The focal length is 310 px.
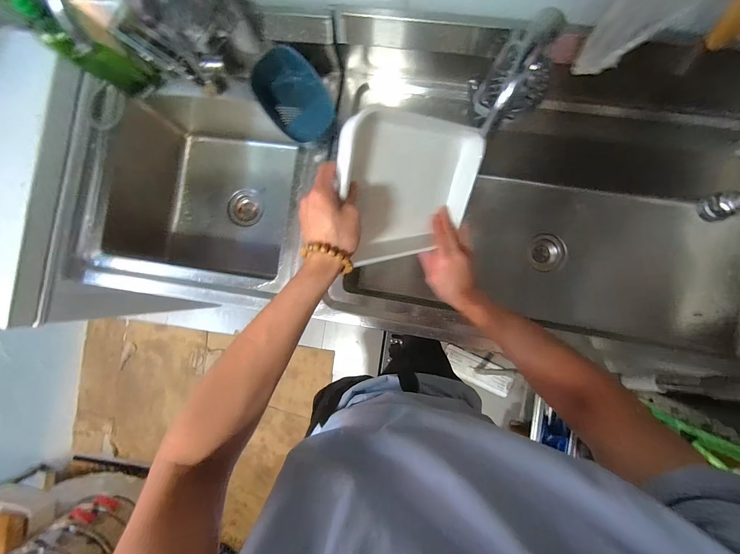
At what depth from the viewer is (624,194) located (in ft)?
3.410

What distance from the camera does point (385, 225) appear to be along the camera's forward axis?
0.521 meters

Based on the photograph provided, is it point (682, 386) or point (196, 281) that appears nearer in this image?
point (682, 386)

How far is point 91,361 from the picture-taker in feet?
5.526

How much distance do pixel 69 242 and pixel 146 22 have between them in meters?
0.592

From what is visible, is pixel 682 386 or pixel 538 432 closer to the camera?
pixel 682 386

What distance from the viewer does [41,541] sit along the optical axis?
122.4 centimetres

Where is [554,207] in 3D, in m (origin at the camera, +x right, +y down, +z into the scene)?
(0.758, -0.284, 1.286)

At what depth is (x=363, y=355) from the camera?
152.4 centimetres

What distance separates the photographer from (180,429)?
0.962 feet

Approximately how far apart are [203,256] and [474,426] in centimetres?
106.1

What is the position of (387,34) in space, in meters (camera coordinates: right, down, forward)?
(0.038, -0.536, 0.690)

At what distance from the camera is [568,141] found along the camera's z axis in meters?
1.127

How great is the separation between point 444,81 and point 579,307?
1096mm

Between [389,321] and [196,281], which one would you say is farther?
[196,281]

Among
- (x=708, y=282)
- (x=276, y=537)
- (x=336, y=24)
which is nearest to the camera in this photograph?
(x=276, y=537)

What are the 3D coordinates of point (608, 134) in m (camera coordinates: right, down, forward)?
(0.778, -0.463, 1.019)

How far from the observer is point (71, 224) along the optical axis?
0.819 metres

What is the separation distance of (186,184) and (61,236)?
35.1 cm

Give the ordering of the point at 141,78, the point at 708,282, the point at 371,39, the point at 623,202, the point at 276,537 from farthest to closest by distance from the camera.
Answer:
the point at 623,202 > the point at 708,282 > the point at 141,78 > the point at 371,39 > the point at 276,537

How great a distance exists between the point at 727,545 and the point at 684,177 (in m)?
1.066

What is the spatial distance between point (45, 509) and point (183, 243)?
149.4 centimetres

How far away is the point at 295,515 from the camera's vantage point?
245 millimetres
